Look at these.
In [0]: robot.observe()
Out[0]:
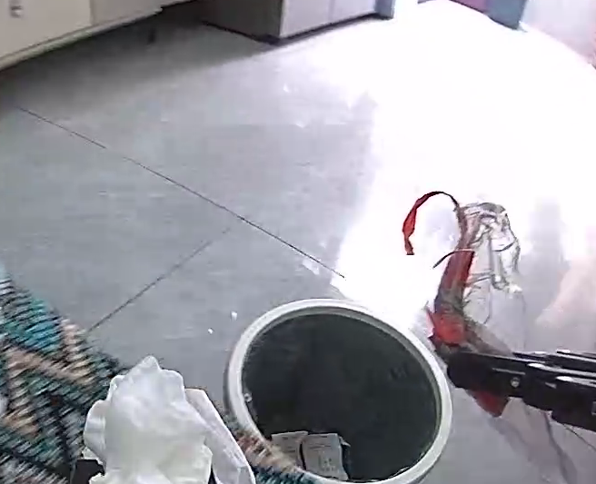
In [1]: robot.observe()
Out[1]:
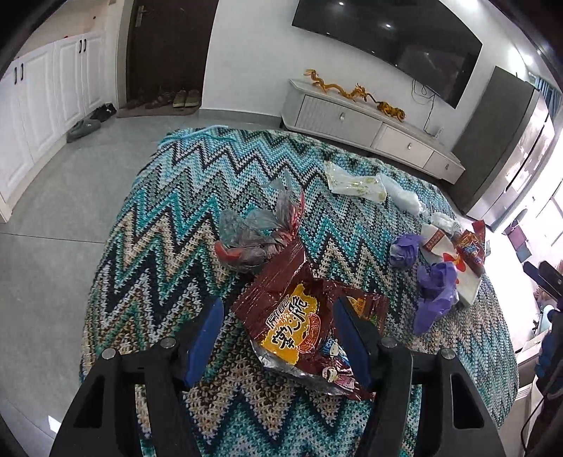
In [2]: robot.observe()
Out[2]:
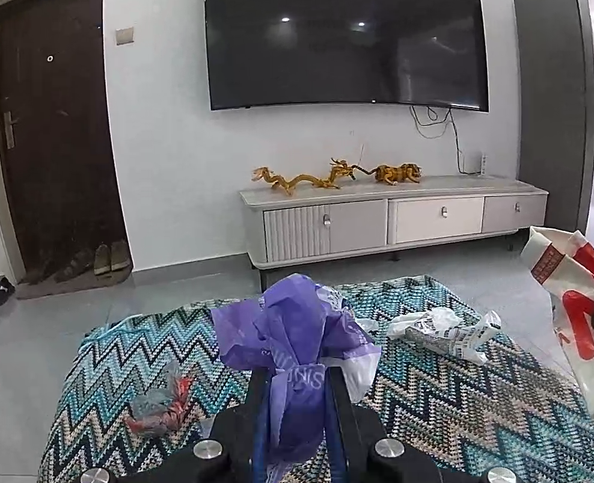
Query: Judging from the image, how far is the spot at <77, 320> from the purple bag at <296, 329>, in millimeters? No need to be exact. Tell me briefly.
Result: Around 1735 mm.
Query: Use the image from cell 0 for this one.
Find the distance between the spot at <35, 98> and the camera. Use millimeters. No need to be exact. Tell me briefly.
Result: Close to 1486 mm.
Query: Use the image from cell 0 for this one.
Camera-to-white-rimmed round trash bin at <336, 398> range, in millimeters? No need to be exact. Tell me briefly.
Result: Maybe 712 mm.
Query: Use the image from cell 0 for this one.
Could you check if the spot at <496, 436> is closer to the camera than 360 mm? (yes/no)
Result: no
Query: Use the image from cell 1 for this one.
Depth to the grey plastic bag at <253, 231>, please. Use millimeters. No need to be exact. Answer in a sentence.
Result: That's 166 mm.
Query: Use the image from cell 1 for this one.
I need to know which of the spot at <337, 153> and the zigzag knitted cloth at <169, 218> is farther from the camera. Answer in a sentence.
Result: The spot at <337, 153> is further away.
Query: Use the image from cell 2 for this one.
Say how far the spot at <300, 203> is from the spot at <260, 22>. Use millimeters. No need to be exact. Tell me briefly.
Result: Approximately 864 mm.
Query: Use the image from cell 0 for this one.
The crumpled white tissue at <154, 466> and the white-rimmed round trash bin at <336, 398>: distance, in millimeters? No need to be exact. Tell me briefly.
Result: roughly 635 mm
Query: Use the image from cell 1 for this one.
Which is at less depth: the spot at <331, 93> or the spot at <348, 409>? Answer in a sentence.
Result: Pretty sure it's the spot at <348, 409>.
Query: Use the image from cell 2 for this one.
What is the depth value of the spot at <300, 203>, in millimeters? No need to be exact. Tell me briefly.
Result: Approximately 1544 mm.
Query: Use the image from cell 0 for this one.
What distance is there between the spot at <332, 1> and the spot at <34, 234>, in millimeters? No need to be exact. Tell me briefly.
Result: Roughly 1700 mm.
